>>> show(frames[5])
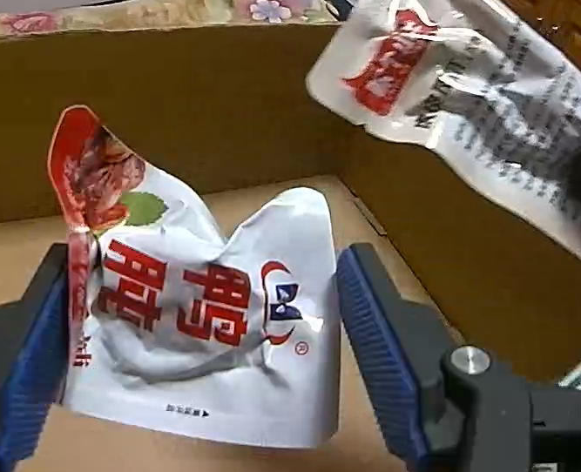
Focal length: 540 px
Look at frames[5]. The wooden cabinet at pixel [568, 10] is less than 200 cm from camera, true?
yes
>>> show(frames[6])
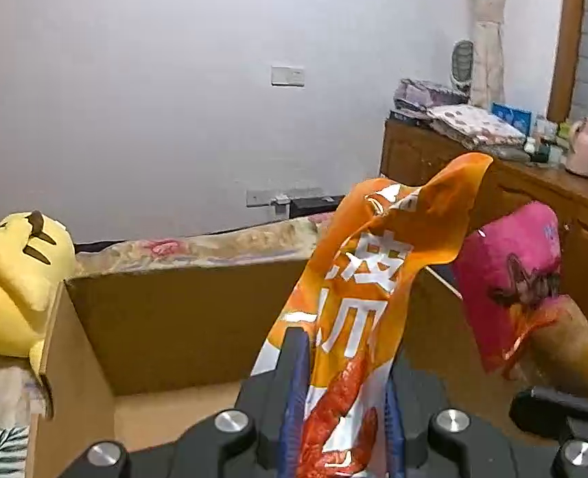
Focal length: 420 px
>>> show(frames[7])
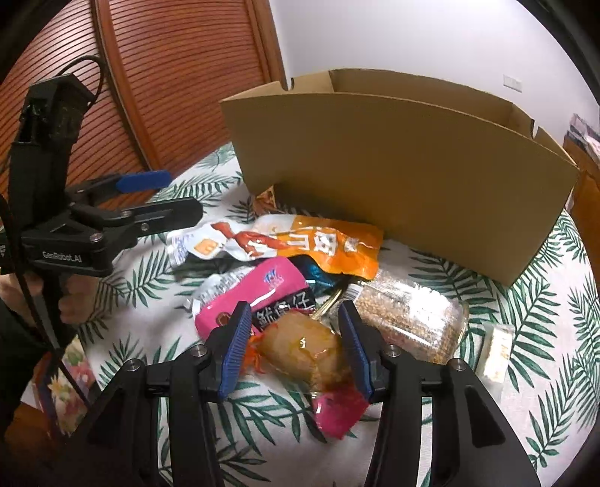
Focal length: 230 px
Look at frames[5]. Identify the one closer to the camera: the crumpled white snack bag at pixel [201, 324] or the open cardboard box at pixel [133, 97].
crumpled white snack bag
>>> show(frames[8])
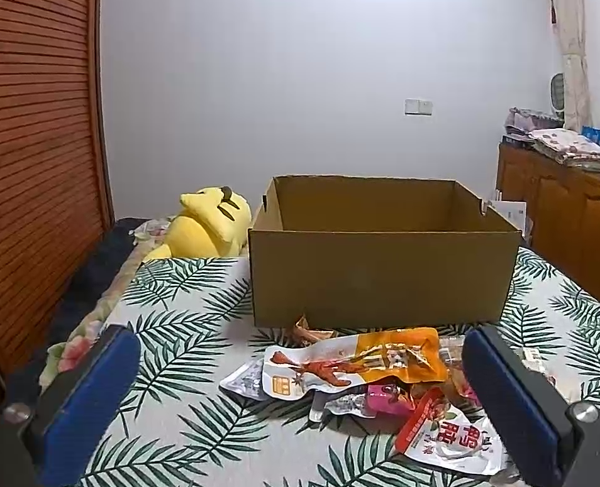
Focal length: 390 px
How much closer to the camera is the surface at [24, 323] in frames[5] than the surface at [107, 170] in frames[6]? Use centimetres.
166.9
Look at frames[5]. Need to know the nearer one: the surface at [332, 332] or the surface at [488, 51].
surface at [332, 332]
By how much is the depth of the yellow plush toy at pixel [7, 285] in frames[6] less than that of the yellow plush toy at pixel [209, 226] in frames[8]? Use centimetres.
41.8
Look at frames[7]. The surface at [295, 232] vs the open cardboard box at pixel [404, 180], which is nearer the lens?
open cardboard box at pixel [404, 180]
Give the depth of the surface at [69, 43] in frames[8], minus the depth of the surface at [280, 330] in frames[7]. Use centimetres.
74.7
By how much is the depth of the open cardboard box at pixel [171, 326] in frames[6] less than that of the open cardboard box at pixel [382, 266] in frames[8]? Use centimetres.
7.2
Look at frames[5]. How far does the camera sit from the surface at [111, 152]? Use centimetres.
11.8
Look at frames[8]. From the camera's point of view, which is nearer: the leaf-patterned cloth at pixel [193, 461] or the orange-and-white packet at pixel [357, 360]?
leaf-patterned cloth
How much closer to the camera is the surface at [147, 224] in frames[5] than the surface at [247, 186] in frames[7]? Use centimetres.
15.4
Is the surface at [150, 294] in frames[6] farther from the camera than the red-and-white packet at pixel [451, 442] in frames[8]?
yes
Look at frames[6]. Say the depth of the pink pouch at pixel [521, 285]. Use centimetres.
11.3
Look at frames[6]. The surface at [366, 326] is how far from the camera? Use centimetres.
10.9
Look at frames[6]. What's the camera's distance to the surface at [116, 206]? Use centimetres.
184.0
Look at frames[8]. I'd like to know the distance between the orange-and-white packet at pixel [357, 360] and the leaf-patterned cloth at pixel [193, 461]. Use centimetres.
16.5
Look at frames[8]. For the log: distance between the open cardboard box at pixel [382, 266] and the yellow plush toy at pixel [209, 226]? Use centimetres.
74.7
